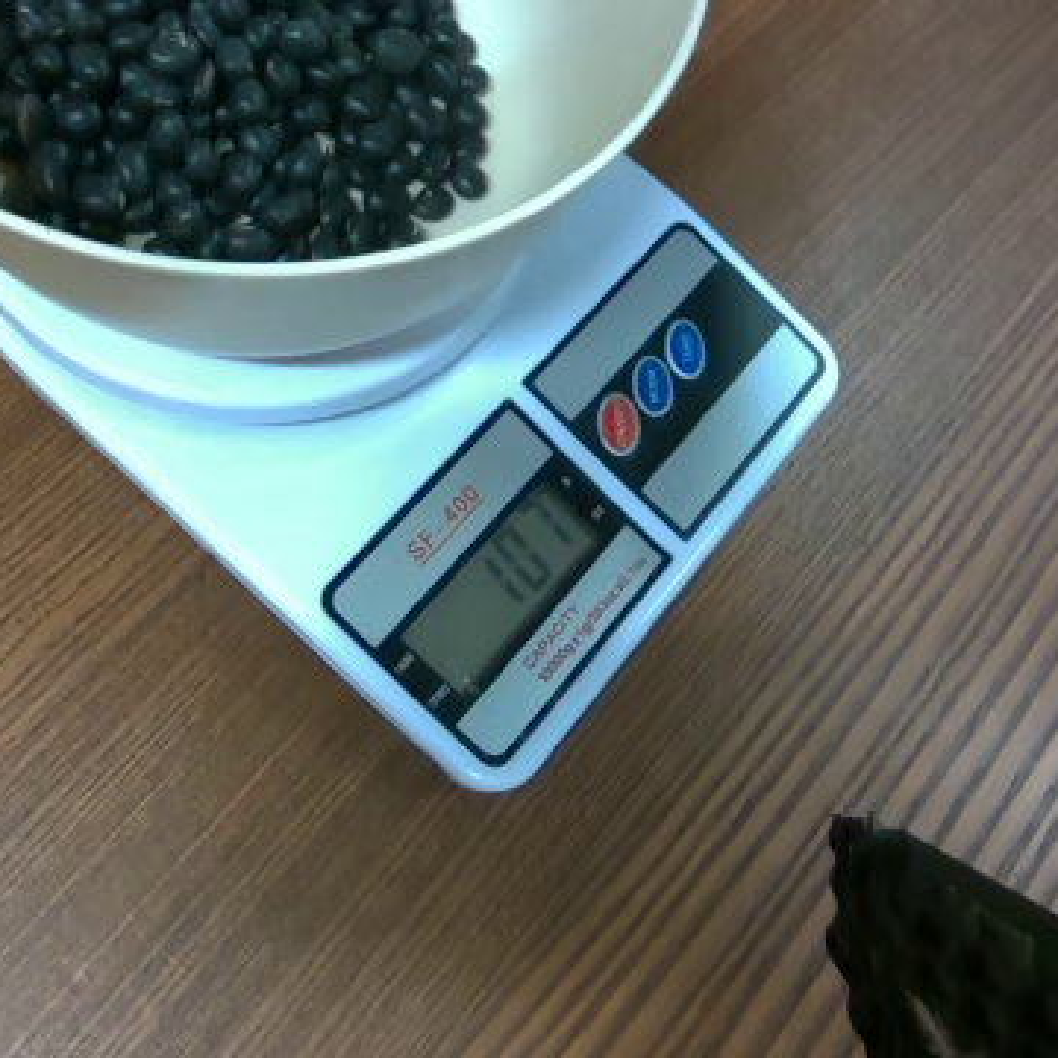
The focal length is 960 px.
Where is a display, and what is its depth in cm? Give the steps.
Location: (512, 577)
Endpoints: (435, 668), (575, 510)
Size in the image = √((575 - 435)² + (668 - 510)²) = 211 px
Actual size ≈ 5.1 cm
Depth = focal length × actual size / size in the image = 960 × 5.1 / 211 = 23.2 cm
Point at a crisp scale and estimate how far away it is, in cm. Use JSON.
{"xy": [468, 489], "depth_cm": 22.3}
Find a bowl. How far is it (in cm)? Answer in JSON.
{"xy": [586, 57], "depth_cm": 20.5}
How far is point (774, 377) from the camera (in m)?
0.248
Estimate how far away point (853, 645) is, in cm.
25.0
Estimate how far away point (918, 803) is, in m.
0.241
